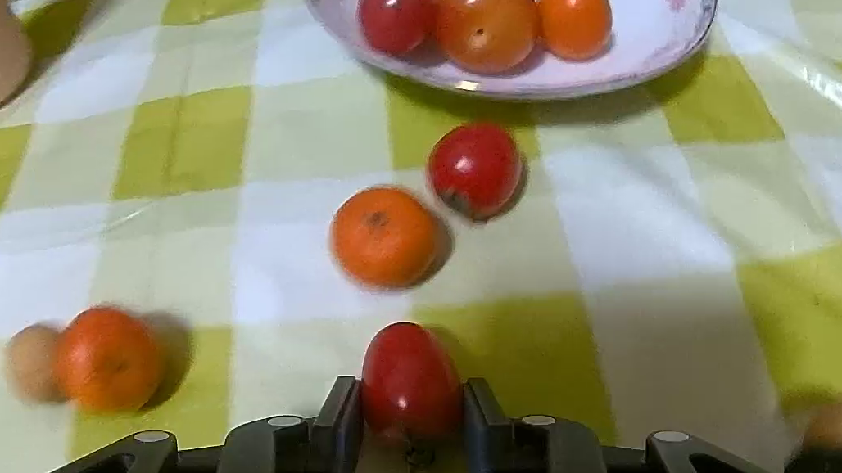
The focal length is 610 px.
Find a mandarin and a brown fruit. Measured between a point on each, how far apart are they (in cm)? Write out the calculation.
Mandarin: at (387, 237), depth ≈ 18.0 cm
Brown fruit: at (33, 362), depth ≈ 16.3 cm
Gap in the image plane ≈ 11.8 cm
Depth gap = 18.0 − 16.3 = 1.7 cm
Straight-line distance = √(gap in the image plane² + depth gap²) = √(11.8² + 1.7²) = 11.9 cm
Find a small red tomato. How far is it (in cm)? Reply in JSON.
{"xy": [395, 16], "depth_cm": 21.9}
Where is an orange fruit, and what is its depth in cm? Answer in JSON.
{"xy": [573, 16], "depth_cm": 22.5}
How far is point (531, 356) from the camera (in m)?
0.18
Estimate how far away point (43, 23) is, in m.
0.30
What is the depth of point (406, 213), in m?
0.18
